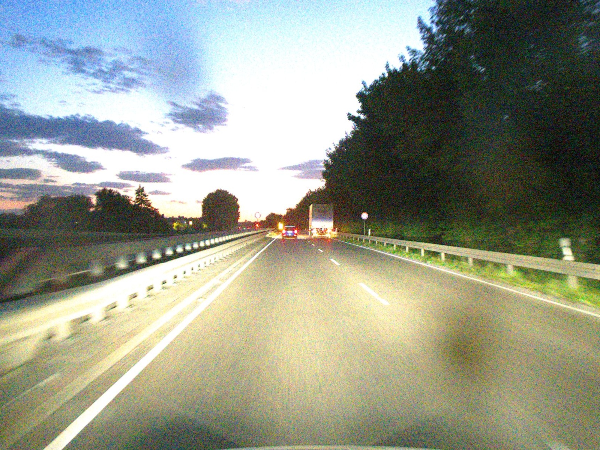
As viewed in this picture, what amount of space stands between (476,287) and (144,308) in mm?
9128

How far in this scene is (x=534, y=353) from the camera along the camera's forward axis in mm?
7607

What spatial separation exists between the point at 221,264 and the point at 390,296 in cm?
994

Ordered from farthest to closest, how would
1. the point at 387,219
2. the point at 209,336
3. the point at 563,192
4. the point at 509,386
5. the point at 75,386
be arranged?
the point at 387,219, the point at 563,192, the point at 209,336, the point at 509,386, the point at 75,386

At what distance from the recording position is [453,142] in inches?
974

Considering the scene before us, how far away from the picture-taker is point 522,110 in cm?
1856

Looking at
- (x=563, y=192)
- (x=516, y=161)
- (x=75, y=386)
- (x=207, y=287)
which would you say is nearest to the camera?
(x=75, y=386)

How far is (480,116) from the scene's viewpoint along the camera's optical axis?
770 inches

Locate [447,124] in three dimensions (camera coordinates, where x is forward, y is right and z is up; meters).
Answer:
(24.46, 5.96, 3.87)

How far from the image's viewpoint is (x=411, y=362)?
7025mm

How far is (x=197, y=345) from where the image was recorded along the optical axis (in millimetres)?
7826

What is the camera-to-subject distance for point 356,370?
6.58 metres

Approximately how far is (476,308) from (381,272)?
30.0 ft

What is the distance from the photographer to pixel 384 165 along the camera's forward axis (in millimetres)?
45120

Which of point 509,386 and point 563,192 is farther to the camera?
point 563,192

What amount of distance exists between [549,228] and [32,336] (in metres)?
20.9

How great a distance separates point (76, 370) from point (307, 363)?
8.06 ft

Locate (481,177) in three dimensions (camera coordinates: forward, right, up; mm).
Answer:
(22992, 6918, 1732)

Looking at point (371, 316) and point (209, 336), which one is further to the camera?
point (371, 316)

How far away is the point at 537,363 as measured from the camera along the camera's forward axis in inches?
274

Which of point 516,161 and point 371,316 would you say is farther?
point 516,161

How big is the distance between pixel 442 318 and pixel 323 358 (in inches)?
151

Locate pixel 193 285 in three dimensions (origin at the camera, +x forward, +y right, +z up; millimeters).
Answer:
(14226, -2504, -1365)
